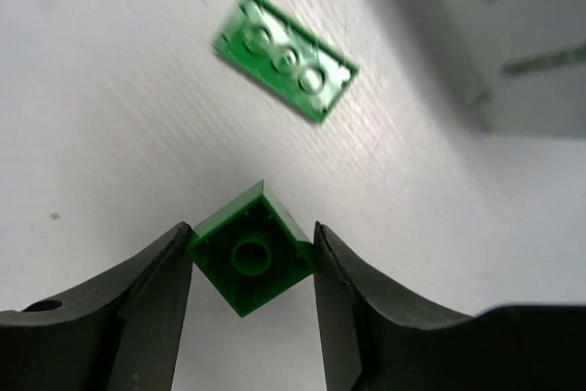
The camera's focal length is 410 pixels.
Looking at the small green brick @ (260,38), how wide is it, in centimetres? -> Roughly 3.2cm.
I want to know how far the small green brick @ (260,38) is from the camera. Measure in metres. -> Roughly 0.193m.
